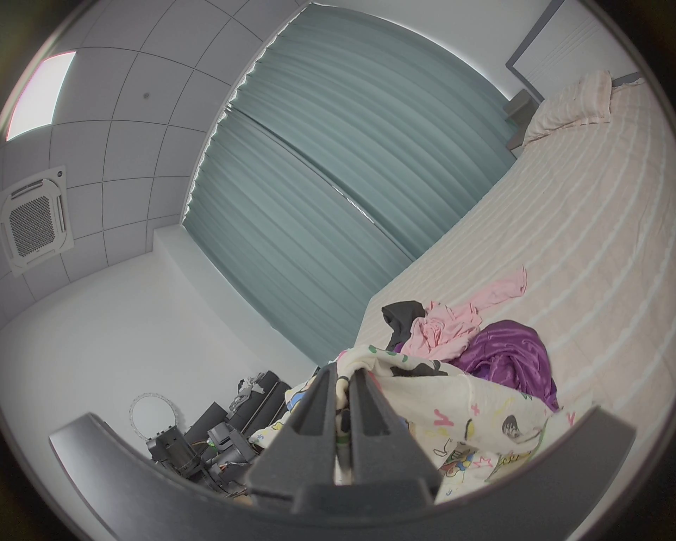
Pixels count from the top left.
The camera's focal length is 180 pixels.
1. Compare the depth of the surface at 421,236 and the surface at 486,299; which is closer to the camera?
the surface at 486,299
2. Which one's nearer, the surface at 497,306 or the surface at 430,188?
the surface at 497,306
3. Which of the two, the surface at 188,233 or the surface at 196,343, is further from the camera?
the surface at 188,233
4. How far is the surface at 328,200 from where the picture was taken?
4.8 ft
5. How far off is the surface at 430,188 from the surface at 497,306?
3.7 ft
